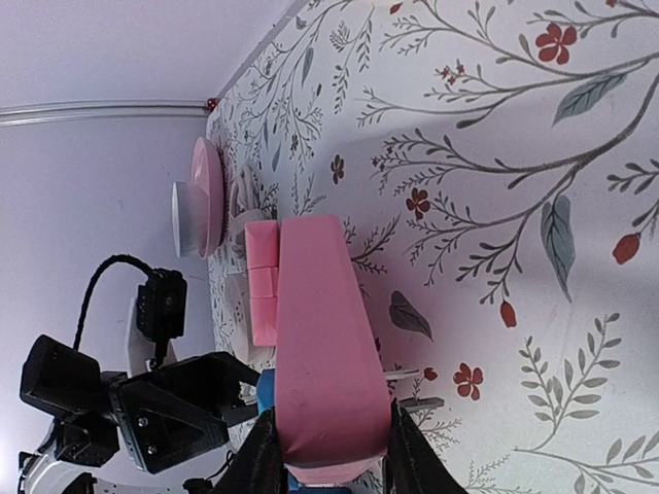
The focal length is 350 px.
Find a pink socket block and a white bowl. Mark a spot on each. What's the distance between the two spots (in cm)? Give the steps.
Pink socket block: pixel (262, 234), depth ≈ 17.1 cm
White bowl: pixel (188, 198), depth ≈ 47.3 cm
Offset across the image ≈ 18.1 cm
Depth offset = 47.3 - 17.1 = 30.2 cm
Total distance = √(offset across the image² + depth offset²) = √(18.1² + 30.2²) = 35.2 cm
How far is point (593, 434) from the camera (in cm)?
8.1
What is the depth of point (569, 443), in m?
0.088
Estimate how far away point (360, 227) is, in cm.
19.6
